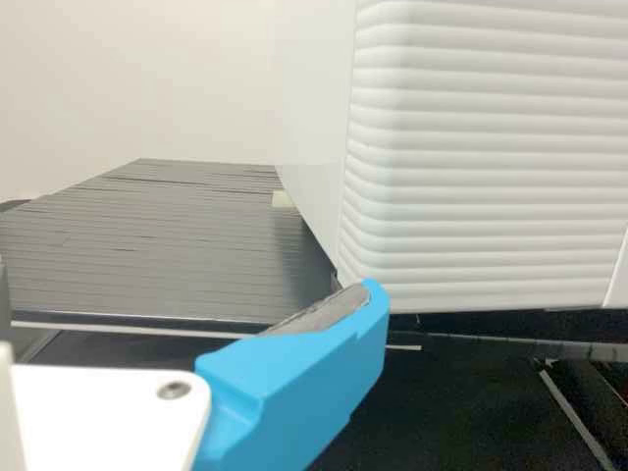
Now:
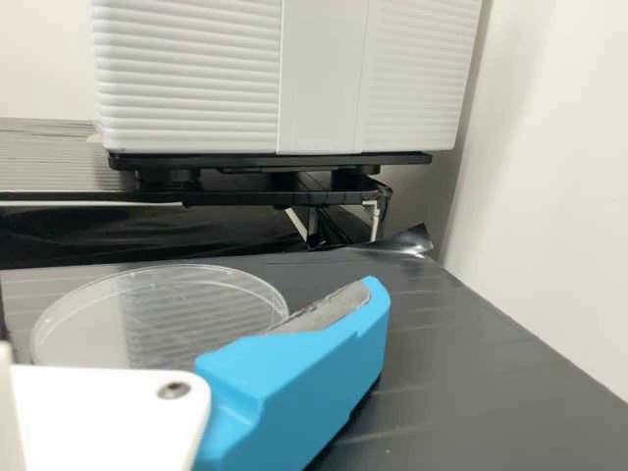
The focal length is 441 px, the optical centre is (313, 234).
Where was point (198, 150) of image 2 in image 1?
[485, 308]
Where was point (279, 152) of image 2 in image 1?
[605, 306]
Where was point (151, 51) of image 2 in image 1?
[446, 175]
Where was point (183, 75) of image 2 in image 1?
[484, 205]
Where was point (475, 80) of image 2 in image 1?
out of view
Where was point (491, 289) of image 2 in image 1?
out of view
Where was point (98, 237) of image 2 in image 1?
hidden
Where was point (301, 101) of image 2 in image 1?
out of view
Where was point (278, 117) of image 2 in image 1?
[615, 258]
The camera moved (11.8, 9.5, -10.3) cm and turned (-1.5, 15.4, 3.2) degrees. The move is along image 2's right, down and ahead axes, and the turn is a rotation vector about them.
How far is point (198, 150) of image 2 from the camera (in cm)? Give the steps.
In image 1: (485, 308)
Lens distortion: small
Without the rotation = (485, 308) rotated by (1.5, -15.4, -3.2) degrees = (362, 286)
Parallax in x = 362 - 198 = 164 px
Pixels from centre = 362 - 313 = 49 px
Depth = (focal length × move right - pixels from centre × move ahead) / parallax = (441 × 11.8 - 49 × (-10.3)) / 164 = (5203.8 - (-504.7)) / 164 = 5708.5 / 164 = 34.8 cm
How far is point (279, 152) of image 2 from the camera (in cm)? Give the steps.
In image 1: (605, 306)
Lens distortion: small
Without the rotation = (605, 306) rotated by (1.5, -15.4, -3.2) degrees = (459, 275)
Parallax in x = 459 - 279 = 180 px
Pixels from centre = 459 - 313 = 146 px
Depth = (focal length × move right - pixels from centre × move ahead) / parallax = (441 × 11.8 - 146 × (-10.3)) / 180 = (5203.8 - (-1503.8)) / 180 = 6707.6 / 180 = 37.3 cm
